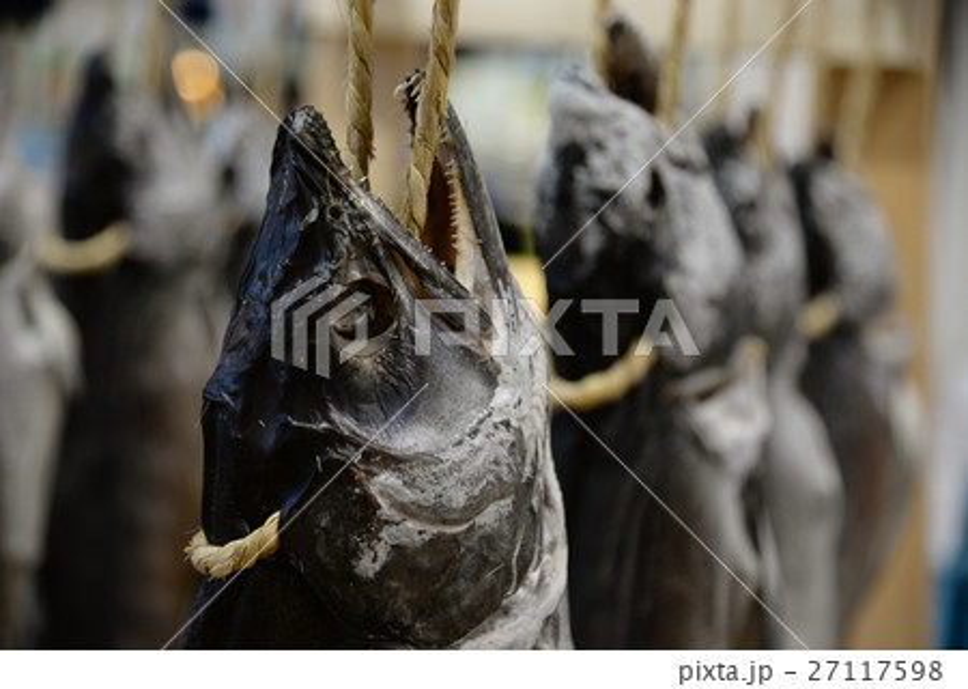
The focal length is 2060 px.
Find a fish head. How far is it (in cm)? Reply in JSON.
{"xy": [379, 397], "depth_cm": 64.3}
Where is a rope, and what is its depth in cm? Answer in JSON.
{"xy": [605, 382], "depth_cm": 84.1}
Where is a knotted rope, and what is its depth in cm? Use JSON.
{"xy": [233, 550], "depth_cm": 64.1}
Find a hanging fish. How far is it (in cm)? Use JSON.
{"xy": [674, 399], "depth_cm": 88.7}
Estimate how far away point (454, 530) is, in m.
0.648
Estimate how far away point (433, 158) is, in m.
0.665
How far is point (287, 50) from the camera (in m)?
0.865
